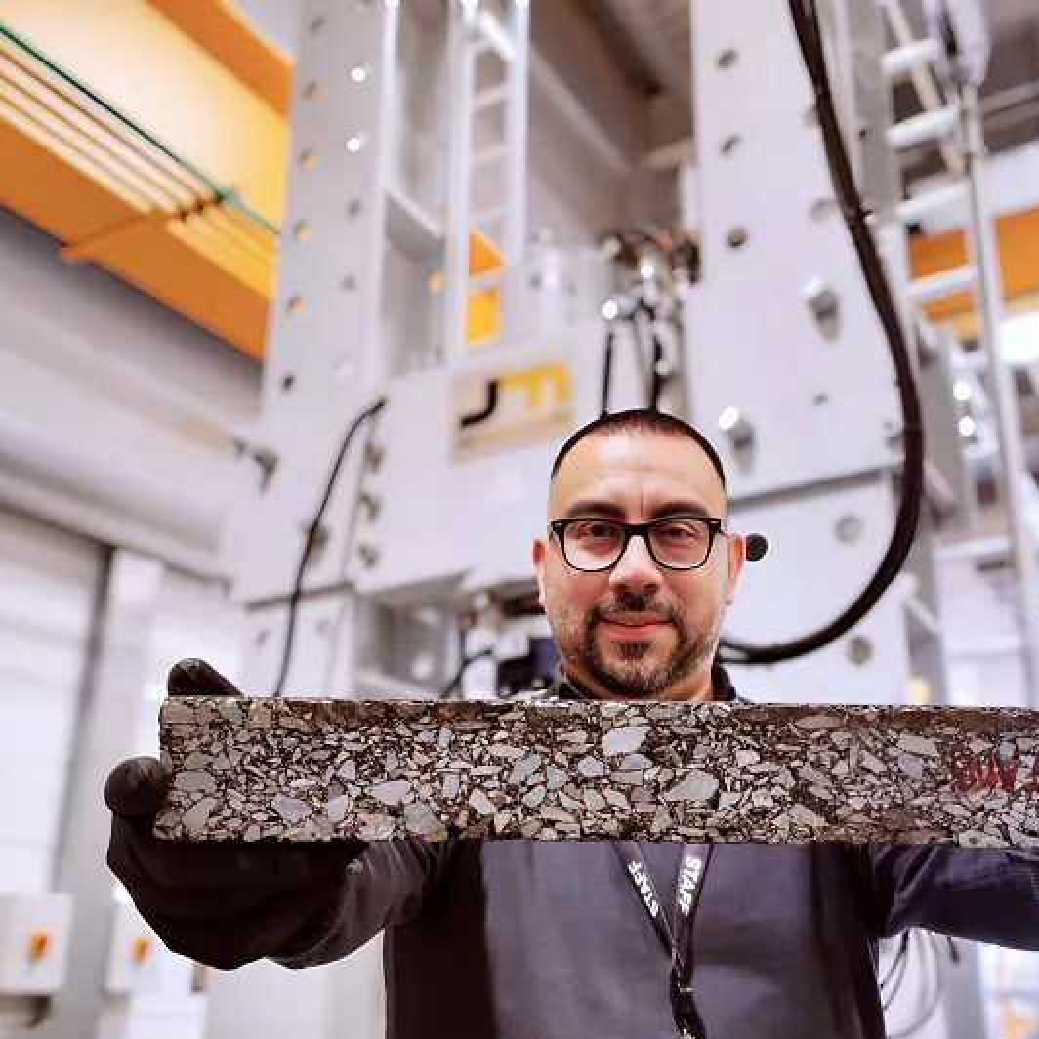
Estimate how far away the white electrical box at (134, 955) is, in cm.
238.1
